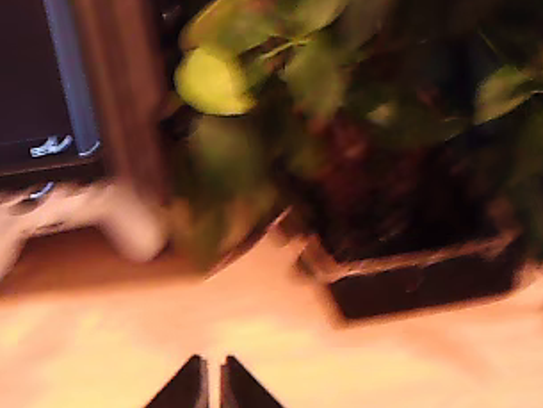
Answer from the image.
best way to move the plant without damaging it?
Hold it by the pot, not the leaves.

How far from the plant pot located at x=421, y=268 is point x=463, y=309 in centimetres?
4.4

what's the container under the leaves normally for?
Holding soil and a growing plant.

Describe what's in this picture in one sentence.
A blurry view of a leafy green plant in a dark angular pot on a light wood-toned surface, with a dark panel and a pale curved object at the left and two dark gripper tips at the bottom.

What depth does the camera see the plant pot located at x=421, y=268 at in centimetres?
50.1

